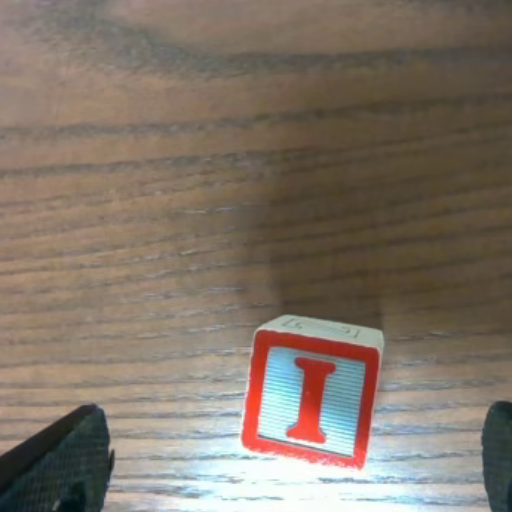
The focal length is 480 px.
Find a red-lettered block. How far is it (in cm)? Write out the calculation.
Position in the image: (315, 358)
Opposite edges: (247, 380), (372, 399)
Size in pixels = √((372 − 247)² + (399 − 380)²) = 126 px
Physical size ≈ 2.8 cm
Depth = focal length × physical size / size in pixels = 480 × 2.8 / 126 = 10.7 cm
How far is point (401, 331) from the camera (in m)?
0.14
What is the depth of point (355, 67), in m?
0.14
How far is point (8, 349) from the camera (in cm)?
16.0
